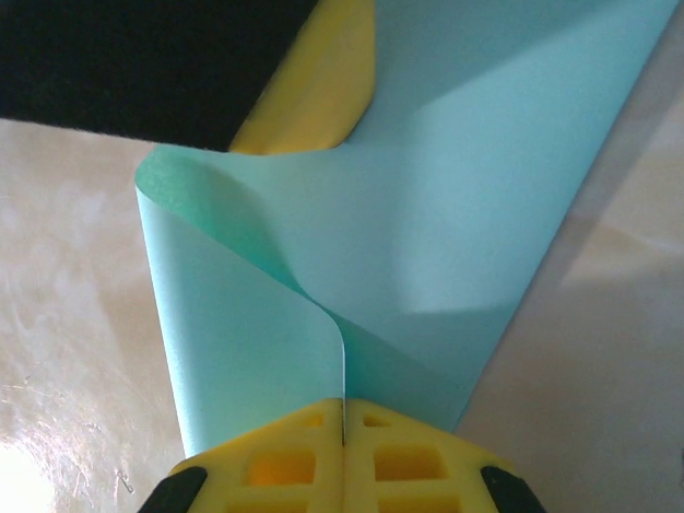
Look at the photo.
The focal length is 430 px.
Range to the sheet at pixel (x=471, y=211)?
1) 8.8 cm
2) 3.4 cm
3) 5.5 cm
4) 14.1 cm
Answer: 1
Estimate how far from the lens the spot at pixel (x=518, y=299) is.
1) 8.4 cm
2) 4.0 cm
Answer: 1
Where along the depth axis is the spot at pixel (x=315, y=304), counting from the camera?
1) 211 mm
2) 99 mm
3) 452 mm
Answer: 2
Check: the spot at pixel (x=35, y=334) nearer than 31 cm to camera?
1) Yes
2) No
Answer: 1
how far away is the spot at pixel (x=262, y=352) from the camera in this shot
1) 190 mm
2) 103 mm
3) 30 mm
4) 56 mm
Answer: 2
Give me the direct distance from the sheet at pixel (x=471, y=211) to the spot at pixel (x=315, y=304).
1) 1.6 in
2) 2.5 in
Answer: 1
